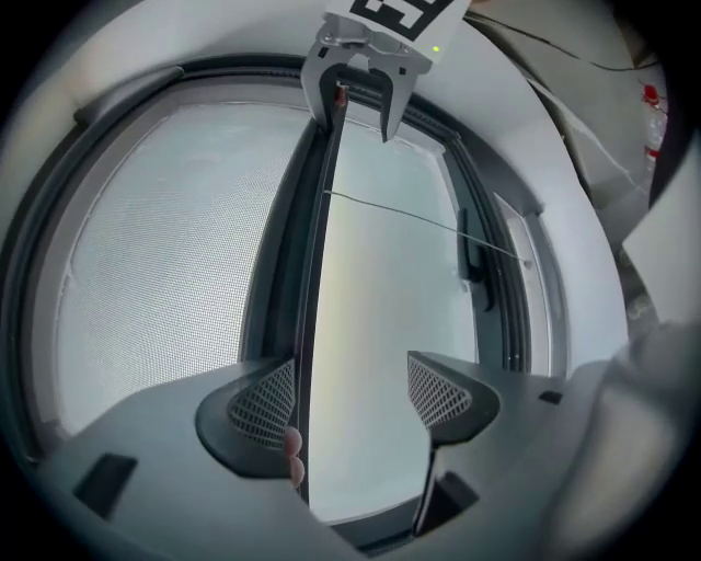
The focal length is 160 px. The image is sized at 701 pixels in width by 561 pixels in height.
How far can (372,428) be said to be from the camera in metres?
0.15

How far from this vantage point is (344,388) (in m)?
0.16

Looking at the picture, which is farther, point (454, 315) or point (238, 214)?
point (454, 315)

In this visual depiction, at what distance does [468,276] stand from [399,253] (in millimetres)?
112

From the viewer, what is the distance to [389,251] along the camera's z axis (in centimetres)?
22.0

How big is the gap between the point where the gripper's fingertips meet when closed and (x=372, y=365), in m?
0.08

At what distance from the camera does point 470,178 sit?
0.893 feet

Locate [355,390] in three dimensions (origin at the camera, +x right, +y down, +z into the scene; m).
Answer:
(0.004, 0.121, 0.158)

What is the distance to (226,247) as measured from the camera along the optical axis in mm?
161

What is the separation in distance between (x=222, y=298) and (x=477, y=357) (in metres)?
0.36

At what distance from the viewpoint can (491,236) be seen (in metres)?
0.23

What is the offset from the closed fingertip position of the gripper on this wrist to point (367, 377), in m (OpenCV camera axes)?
(0.009, 0.056, 0.056)

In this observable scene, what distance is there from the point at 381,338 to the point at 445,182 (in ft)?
1.24

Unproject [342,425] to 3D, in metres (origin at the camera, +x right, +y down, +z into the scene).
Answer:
(-0.010, 0.158, 0.143)

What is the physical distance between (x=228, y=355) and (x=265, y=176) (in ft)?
0.77

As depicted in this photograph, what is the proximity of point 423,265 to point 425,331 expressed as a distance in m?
0.09

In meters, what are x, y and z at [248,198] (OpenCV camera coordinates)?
(-0.136, -0.104, 0.184)

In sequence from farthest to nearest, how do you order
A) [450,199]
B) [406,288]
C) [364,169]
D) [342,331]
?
[450,199], [364,169], [406,288], [342,331]

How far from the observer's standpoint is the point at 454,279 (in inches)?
9.60

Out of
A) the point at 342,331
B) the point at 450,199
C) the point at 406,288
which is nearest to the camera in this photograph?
the point at 342,331

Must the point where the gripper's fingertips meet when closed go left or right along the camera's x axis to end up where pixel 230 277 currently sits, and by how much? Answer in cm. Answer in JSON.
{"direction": "left", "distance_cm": 13.8}

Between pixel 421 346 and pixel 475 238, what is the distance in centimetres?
21.1

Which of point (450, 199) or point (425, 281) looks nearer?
point (425, 281)

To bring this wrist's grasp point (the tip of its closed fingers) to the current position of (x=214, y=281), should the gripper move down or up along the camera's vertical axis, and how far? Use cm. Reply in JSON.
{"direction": "up", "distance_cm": 5.0}

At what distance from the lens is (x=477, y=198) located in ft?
0.84

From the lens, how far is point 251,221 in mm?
177
